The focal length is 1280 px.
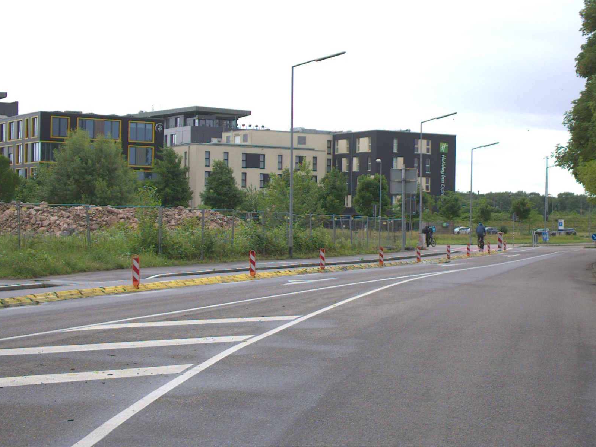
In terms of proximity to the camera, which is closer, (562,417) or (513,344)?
(562,417)

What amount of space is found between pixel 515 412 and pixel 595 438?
1.14 m

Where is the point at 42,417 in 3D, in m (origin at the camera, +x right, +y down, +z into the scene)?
(-1.86, 1.41, 9.35)

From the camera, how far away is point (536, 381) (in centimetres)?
1276

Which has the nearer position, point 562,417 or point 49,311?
point 562,417

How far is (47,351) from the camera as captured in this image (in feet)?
45.5

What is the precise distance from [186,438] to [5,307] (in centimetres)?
1284

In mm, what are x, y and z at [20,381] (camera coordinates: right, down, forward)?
(-2453, 1393, 11325)

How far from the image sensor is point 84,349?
14.1 metres

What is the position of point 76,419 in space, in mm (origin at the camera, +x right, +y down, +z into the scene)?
(-1609, 1419, 9313)

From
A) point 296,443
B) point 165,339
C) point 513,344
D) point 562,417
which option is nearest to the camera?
point 296,443

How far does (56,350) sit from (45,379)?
2.35 meters

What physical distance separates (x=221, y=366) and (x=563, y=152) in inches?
1658

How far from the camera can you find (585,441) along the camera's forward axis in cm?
939

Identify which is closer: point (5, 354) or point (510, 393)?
point (510, 393)

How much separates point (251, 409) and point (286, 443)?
1.58 m

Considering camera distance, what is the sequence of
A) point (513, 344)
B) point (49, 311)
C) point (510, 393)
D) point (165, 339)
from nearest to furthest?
point (510, 393) → point (165, 339) → point (513, 344) → point (49, 311)

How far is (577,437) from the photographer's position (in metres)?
9.50

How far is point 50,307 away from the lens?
69.3 feet

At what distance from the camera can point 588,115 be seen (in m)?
51.2

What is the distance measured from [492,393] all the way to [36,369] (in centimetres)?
431

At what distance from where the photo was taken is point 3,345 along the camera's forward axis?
14.2 meters

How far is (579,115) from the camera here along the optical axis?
5126 cm
